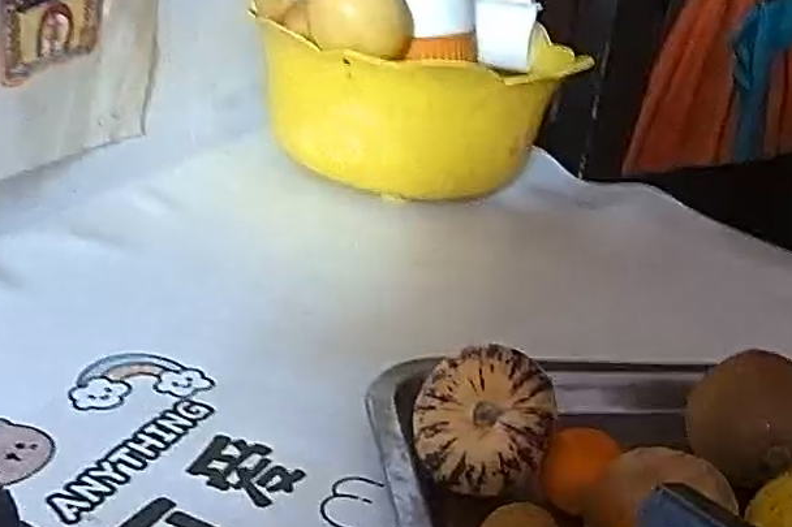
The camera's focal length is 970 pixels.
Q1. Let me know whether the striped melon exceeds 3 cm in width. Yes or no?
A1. yes

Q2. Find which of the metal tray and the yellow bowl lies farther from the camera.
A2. the yellow bowl

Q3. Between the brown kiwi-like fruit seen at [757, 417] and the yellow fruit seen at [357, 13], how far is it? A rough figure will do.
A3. 29 cm

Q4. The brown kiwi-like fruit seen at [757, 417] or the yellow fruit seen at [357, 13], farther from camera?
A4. the yellow fruit

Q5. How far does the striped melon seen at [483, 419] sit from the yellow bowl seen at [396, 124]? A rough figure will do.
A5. 25 cm

